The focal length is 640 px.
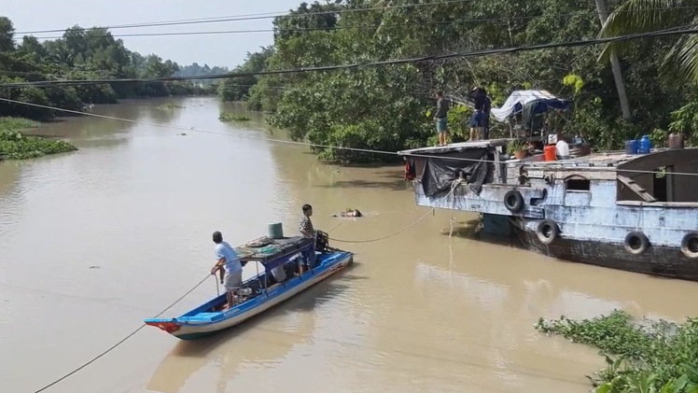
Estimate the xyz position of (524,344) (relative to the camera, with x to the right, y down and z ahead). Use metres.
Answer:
(2.47, 2.08, 9.02)

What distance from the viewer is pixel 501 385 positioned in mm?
7922

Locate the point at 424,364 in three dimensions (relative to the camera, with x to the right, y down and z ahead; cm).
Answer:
(99, 222, 851)

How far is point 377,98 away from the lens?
829 inches

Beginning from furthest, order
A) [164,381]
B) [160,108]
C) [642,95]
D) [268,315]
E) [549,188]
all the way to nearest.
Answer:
[160,108]
[642,95]
[549,188]
[268,315]
[164,381]

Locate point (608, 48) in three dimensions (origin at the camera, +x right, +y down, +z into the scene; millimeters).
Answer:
(5103, -2914, 12625)

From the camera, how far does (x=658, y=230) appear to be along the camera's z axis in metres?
10.9

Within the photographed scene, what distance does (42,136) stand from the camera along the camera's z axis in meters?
41.8

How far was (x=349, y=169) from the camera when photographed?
25938 mm

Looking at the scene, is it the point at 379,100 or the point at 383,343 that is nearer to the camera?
the point at 383,343

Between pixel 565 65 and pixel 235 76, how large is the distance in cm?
1386

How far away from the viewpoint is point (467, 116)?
832 inches

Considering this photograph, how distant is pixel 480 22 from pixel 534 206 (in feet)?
36.6

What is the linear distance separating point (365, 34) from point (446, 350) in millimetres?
18160

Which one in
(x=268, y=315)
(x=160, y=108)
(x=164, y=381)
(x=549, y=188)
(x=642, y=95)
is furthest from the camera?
(x=160, y=108)

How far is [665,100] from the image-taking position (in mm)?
18297

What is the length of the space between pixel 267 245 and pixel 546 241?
5515mm

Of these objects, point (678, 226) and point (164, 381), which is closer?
point (164, 381)

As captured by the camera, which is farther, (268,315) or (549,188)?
(549,188)

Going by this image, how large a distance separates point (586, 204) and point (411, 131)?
11812mm

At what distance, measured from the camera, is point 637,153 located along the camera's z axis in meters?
12.5

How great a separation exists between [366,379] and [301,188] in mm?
14541

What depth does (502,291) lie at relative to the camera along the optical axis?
11.4 m
